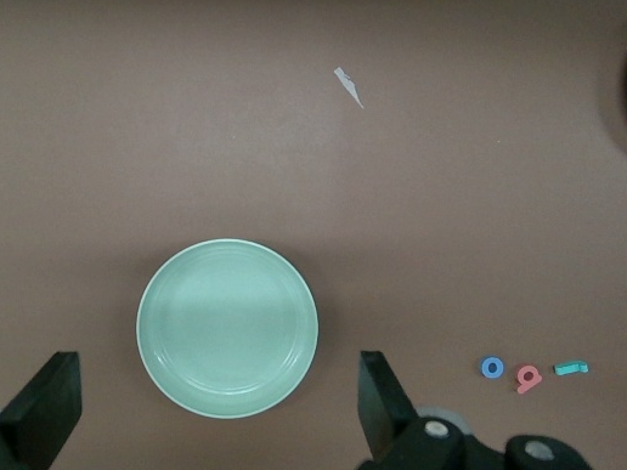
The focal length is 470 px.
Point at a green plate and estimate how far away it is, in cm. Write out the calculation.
Location: (226, 323)
Endpoints: (137, 328), (317, 328)
Apparent size = 317 - 137 = 180 px
Actual size ≈ 19.9 cm
Distance = focal length * actual size / apparent size = 470 * 19.9 / 180 = 52.0 cm
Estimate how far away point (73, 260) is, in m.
0.543
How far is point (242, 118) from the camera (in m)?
0.544
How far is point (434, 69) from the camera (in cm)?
54.5
